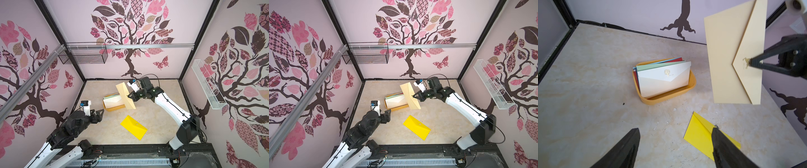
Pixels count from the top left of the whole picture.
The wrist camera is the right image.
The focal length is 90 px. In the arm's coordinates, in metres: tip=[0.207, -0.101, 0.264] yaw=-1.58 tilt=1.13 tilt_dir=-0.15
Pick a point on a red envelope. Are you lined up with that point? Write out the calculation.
Red envelope: at (676, 60)
Where the gripper would land if lowered straight down: (650, 148)
Error right in the picture ≈ 0.065 m
Error up in the picture ≈ 0.306 m
Picture right, in the arm's axes = (cos(yaw), sin(yaw)) = (cos(-1.58), sin(-1.58)) = (-0.009, -1.000)
Picture up, in the arm's axes = (-sin(yaw), cos(yaw)) = (1.000, -0.009)
Move = error right × picture right + error up × picture up = 0.065 × (-0.009, -1.000) + 0.306 × (1.000, -0.009) = (0.305, -0.068) m
Goal = tip + move = (0.207, -0.101) + (0.305, -0.068) = (0.512, -0.169) m
Distance to move = √(0.305² + (-0.068)²) = 0.312 m
Lined up (within 0.02 m)? 0.312 ≥ 0.02, so no
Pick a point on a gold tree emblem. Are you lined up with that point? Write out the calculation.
Gold tree emblem: at (667, 72)
Where the gripper would land if lowered straight down: (650, 148)
Error right in the picture ≈ 0.024 m
Error up in the picture ≈ 0.217 m
Picture right, in the arm's axes = (cos(yaw), sin(yaw)) = (cos(-1.58), sin(-1.58)) = (-0.009, -1.000)
Picture up, in the arm's axes = (-sin(yaw), cos(yaw)) = (1.000, -0.009)
Move = error right × picture right + error up × picture up = 0.024 × (-0.009, -1.000) + 0.217 × (1.000, -0.009) = (0.217, -0.026) m
Goal = tip + move = (0.207, -0.101) + (0.217, -0.026) = (0.424, -0.127) m
Distance to move = √(0.217² + (-0.026)²) = 0.219 m
Lined up (within 0.02 m)? 0.219 ≥ 0.02, so no
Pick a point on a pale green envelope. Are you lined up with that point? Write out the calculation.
Pale green envelope: at (658, 66)
Where the gripper would land if lowered straight down: (650, 148)
Error right in the picture ≈ -0.010 m, ignoring height (the point only appears right of the landing spot because of the viewpoint)
Error up in the picture ≈ 0.242 m
Picture right, in the arm's axes = (cos(yaw), sin(yaw)) = (cos(-1.58), sin(-1.58)) = (-0.009, -1.000)
Picture up, in the arm's axes = (-sin(yaw), cos(yaw)) = (1.000, -0.009)
Move = error right × picture right + error up × picture up = -0.010 × (-0.009, -1.000) + 0.242 × (1.000, -0.009) = (0.242, 0.008) m
Goal = tip + move = (0.207, -0.101) + (0.242, 0.008) = (0.449, -0.093) m
Distance to move = √(0.242² + 0.008²) = 0.242 m
Lined up (within 0.02 m)? 0.242 ≥ 0.02, so no
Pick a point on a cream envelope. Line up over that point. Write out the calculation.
Cream envelope: at (664, 84)
Where the gripper would land if lowered straight down: (650, 148)
Error right in the picture ≈ 0.024 m
Error up in the picture ≈ 0.193 m
Picture right, in the arm's axes = (cos(yaw), sin(yaw)) = (cos(-1.58), sin(-1.58)) = (-0.009, -1.000)
Picture up, in the arm's axes = (-sin(yaw), cos(yaw)) = (1.000, -0.009)
Move = error right × picture right + error up × picture up = 0.024 × (-0.009, -1.000) + 0.193 × (1.000, -0.009) = (0.193, -0.026) m
Goal = tip + move = (0.207, -0.101) + (0.193, -0.026) = (0.400, -0.127) m
Distance to move = √(0.193² + (-0.026)²) = 0.195 m
Already lined up (within 0.02 m)? 0.195 ≥ 0.02, so no
